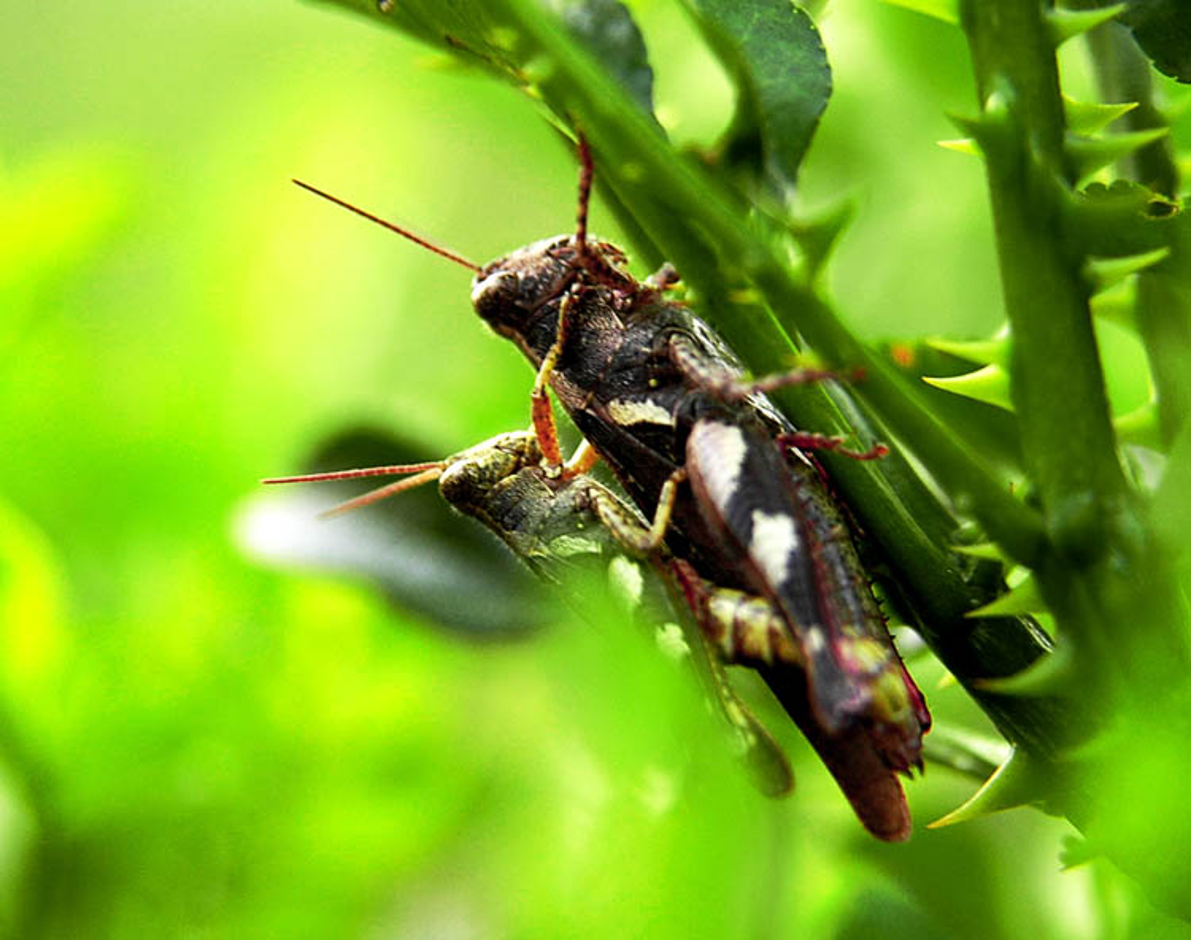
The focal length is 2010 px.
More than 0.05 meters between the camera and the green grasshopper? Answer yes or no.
Yes.
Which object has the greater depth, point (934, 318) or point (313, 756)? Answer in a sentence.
As for point (934, 318) and point (313, 756), the farther away is point (934, 318).
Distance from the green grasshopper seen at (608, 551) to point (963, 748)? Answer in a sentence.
Going straight from point (963, 748) to the green grasshopper seen at (608, 551) covers 0.020 meters.
